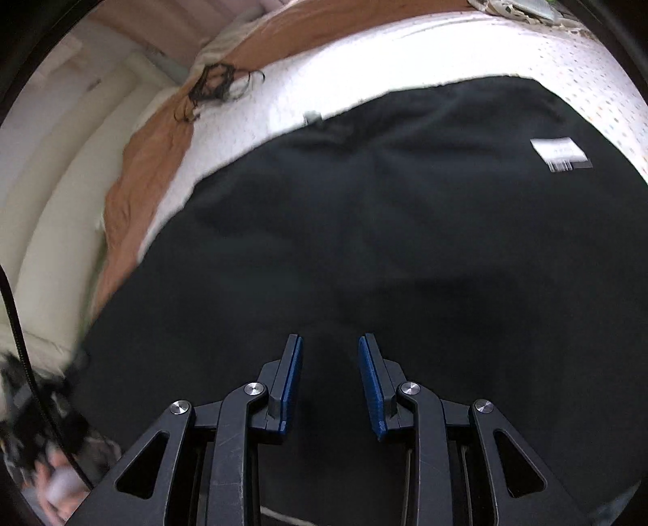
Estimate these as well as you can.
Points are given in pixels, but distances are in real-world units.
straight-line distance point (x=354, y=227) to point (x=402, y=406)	12 cm
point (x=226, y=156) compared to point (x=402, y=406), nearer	point (x=402, y=406)
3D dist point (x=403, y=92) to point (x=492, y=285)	18 cm
